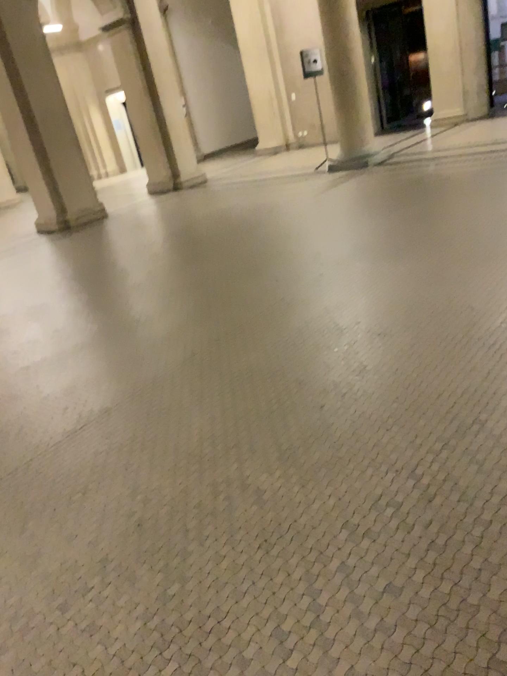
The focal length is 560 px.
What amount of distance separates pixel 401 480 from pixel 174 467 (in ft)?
3.06

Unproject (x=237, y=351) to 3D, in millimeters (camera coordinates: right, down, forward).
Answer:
(-86, 121, 3312)

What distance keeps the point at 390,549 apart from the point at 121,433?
1.47 metres

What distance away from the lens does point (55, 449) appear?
8.96 feet

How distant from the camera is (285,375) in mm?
2898

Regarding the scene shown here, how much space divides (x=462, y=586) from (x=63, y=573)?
129 cm

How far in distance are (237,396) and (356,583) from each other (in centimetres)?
130

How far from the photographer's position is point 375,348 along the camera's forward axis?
2953mm

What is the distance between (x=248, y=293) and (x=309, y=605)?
2876mm

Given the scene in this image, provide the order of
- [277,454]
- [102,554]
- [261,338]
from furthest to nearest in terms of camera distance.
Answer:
[261,338] → [277,454] → [102,554]

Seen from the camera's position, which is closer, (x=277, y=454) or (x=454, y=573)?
(x=454, y=573)

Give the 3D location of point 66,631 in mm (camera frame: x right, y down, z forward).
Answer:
(-561, 905, 1698)

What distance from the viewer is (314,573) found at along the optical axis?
1688mm

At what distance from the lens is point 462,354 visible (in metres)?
2.69

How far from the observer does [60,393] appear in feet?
10.9

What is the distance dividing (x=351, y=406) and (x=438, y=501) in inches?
27.7

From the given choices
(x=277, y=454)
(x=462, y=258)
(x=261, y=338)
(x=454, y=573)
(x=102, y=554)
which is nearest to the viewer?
(x=454, y=573)

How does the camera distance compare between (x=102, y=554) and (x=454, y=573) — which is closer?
(x=454, y=573)

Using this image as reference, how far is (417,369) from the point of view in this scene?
104 inches

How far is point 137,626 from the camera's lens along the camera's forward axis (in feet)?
5.43

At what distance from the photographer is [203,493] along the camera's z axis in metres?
2.16

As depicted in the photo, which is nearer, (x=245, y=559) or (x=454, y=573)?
(x=454, y=573)

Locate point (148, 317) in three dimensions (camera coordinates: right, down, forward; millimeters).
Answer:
(-791, -104, 4277)
